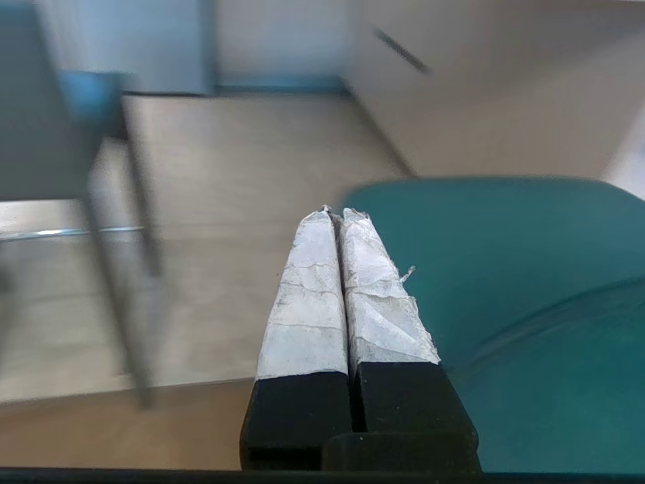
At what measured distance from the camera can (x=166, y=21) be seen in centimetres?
209.6

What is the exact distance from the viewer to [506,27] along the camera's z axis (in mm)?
1174

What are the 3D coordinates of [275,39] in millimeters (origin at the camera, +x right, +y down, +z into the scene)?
(-258, -1103, 2372)

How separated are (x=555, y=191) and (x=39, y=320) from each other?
1.18 m

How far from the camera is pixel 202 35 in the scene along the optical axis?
217.5 cm

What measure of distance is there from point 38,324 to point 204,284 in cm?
44.0

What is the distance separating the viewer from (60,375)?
3.178ft

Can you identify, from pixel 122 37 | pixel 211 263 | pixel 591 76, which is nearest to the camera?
pixel 591 76

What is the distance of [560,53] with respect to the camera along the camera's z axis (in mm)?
1000

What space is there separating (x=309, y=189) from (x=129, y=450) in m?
1.13

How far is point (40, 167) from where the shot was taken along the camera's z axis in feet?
1.83

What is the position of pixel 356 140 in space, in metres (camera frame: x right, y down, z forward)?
(0.159, -0.488, 2.118)

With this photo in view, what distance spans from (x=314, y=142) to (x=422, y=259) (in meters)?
1.70

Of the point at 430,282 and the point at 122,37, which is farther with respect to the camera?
the point at 122,37

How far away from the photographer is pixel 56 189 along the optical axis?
1.910 ft

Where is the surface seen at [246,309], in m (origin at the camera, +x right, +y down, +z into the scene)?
(-0.214, 0.189, 1.205)

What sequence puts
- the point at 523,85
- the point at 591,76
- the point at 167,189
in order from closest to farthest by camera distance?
the point at 591,76
the point at 523,85
the point at 167,189

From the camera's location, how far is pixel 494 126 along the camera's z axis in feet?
4.08

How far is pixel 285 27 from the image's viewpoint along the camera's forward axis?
234.7 centimetres

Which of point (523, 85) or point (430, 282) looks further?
point (523, 85)

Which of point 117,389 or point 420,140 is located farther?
point 420,140

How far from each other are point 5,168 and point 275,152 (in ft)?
4.77

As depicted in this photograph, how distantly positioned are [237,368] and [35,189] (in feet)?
2.10
